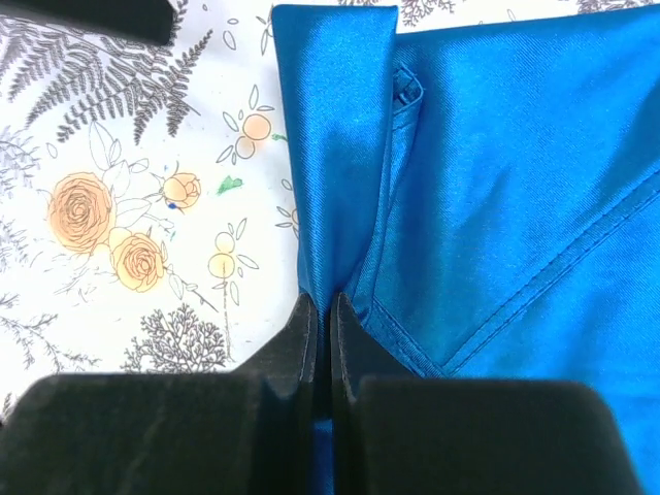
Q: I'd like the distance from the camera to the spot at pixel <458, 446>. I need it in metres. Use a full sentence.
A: Measured from the camera, the spot at pixel <458, 446> is 0.030 m away.
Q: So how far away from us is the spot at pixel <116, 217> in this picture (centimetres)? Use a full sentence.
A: The spot at pixel <116, 217> lies at roughly 19.0 cm from the camera.
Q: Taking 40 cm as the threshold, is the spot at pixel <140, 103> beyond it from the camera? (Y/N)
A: N
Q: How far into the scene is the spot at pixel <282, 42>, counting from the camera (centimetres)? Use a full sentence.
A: The estimated depth of the spot at pixel <282, 42> from the camera is 13.5 cm.
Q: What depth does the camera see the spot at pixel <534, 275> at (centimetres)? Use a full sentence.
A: The spot at pixel <534, 275> lies at roughly 14.4 cm from the camera.
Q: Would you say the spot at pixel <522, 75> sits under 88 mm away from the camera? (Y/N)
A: N
